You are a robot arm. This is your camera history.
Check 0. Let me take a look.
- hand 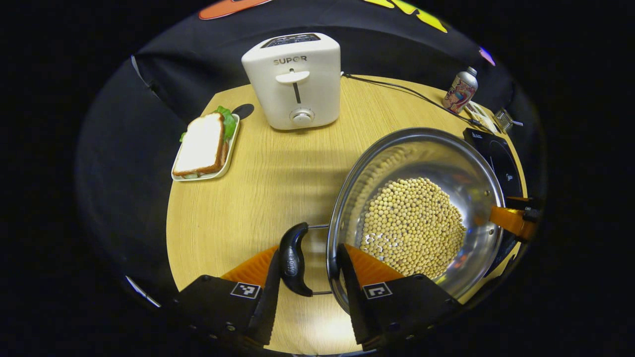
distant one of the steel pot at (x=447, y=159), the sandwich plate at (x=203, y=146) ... The sandwich plate.
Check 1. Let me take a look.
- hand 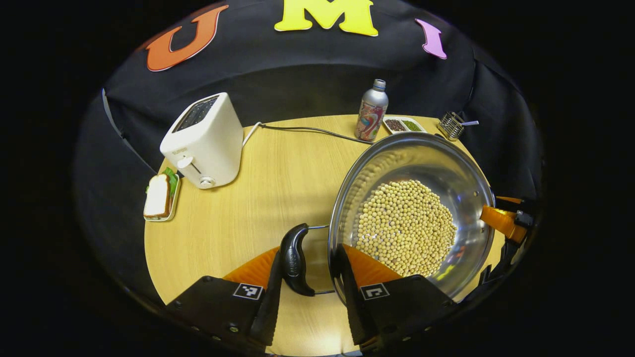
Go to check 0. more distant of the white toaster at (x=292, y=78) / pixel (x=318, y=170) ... Pixel (x=318, y=170).
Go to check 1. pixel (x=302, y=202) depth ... 24.3cm.
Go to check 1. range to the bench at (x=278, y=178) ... 26.7cm.
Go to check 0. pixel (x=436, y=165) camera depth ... 17.4cm.
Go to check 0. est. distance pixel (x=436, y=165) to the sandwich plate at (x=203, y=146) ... 34.5cm.
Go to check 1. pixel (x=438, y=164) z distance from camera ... 18.9cm.
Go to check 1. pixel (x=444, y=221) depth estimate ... 18.2cm.
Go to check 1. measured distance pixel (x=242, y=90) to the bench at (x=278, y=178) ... 29.6cm.
